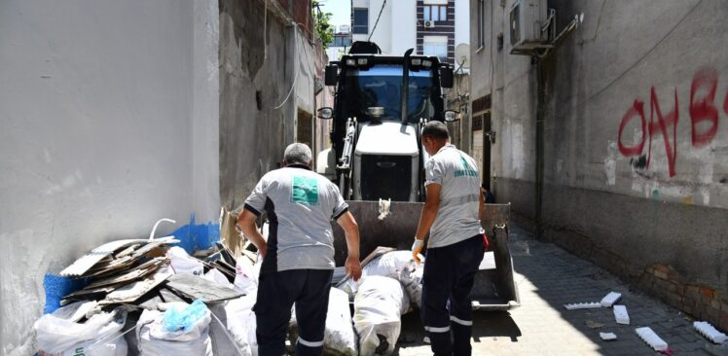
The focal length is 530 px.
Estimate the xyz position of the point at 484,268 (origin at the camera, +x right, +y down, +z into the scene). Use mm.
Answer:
(1161, 879, 5145)

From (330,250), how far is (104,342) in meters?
1.38

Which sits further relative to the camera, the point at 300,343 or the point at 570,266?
the point at 570,266

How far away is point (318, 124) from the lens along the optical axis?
49.5ft

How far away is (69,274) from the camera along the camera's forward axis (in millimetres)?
3145

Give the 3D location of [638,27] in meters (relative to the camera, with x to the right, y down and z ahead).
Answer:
(2.99, -1.63, 5.79)

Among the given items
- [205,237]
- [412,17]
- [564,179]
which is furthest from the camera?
[412,17]

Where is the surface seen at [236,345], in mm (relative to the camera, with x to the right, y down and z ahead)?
(-812, 1073, 3406)

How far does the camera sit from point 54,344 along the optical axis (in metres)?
2.92

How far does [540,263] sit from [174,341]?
5.67 metres

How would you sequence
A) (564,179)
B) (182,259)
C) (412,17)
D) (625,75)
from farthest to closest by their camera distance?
(412,17), (564,179), (625,75), (182,259)

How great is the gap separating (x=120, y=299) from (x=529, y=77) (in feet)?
27.4

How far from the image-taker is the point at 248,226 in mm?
3416

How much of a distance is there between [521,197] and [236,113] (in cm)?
607

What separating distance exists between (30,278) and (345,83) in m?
5.05

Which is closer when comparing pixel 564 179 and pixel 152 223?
pixel 152 223

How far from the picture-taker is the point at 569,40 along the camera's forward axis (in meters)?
7.89

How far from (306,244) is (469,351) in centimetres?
150

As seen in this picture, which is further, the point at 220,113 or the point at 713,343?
the point at 220,113

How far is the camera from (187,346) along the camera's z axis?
9.93ft

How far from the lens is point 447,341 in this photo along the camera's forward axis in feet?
12.2

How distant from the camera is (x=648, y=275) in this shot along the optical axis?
5539 mm

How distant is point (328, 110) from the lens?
7.04 meters
